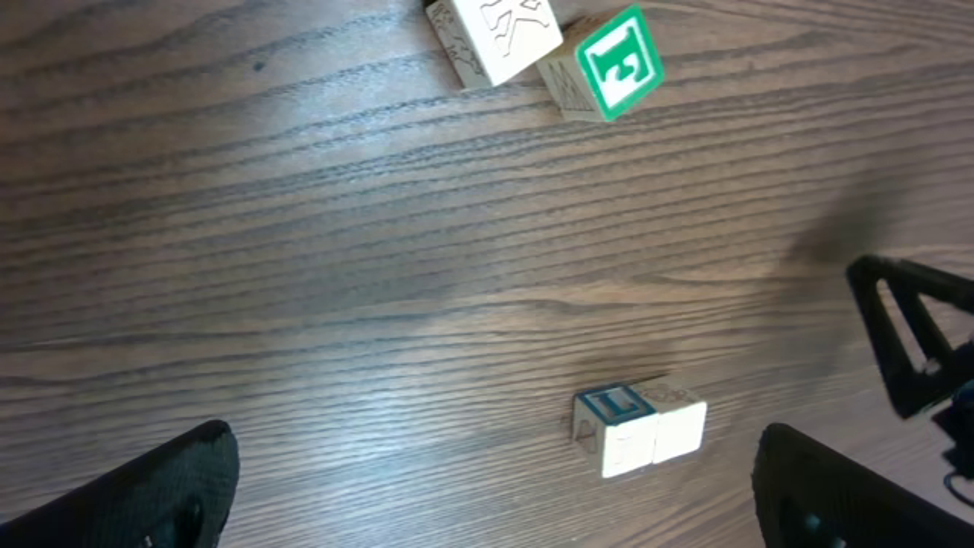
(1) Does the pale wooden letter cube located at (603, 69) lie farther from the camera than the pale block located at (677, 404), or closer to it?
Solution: Closer
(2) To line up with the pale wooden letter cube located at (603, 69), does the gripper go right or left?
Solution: Right
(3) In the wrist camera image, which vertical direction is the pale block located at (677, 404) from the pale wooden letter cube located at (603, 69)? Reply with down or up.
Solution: Down
